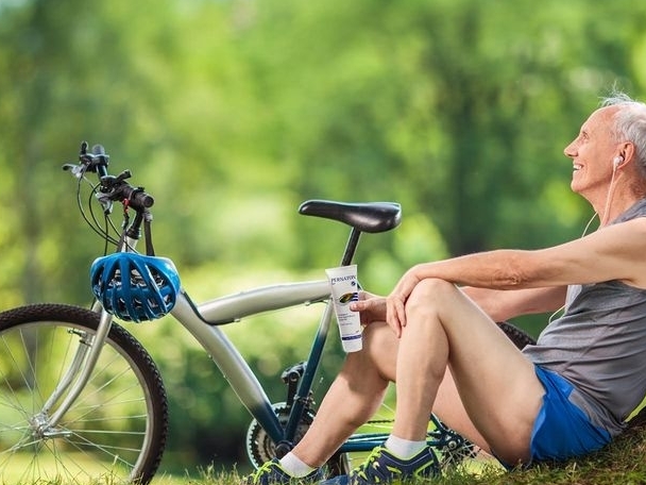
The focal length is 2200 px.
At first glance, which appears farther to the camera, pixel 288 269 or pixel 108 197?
pixel 288 269

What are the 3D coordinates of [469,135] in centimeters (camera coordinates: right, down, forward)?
(209, -153, 3151)

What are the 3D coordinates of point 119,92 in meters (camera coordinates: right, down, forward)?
(-2.66, -1.97, 28.73)

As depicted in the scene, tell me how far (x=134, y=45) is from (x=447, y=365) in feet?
78.2

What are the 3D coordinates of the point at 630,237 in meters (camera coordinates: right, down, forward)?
(0.91, -0.01, 6.48)

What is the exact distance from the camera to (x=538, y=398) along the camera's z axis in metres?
6.53

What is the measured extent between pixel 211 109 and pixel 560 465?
26.4 meters

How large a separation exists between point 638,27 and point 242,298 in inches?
958

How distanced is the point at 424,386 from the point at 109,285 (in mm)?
1165

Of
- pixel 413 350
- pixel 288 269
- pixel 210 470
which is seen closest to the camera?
pixel 413 350

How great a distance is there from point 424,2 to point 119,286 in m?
24.9

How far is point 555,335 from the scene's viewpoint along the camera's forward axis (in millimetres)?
6949

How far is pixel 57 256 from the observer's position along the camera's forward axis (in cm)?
2752

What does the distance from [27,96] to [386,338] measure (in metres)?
21.1

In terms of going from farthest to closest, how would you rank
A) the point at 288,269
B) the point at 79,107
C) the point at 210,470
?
the point at 288,269, the point at 79,107, the point at 210,470

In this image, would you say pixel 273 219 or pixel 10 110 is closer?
pixel 10 110

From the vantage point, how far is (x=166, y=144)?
3139 cm

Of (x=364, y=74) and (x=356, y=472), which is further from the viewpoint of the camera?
(x=364, y=74)

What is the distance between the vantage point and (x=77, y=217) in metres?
27.4

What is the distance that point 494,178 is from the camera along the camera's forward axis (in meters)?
30.7

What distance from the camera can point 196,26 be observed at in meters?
33.9

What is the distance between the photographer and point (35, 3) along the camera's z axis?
28.7 metres

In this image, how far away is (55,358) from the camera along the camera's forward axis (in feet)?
78.2
